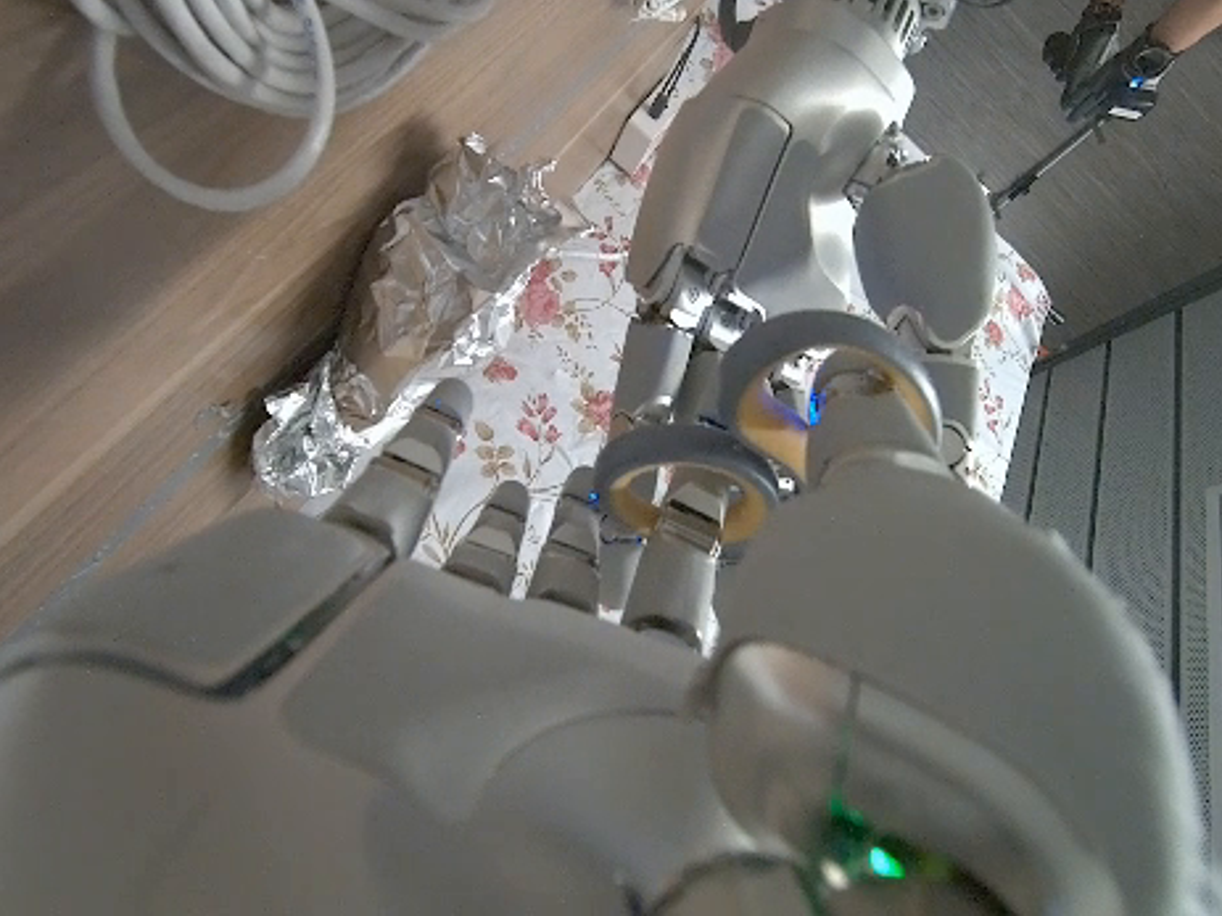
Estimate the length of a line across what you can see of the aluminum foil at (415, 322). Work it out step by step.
Physical span: about 25.0 cm
Edges: (298, 495), (523, 166)
Apparent span = sqrt((523 - 298)^2 + (495 - 166)^2) = 399 px
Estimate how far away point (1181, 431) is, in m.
1.622
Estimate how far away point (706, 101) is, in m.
0.190
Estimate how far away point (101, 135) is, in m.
0.163
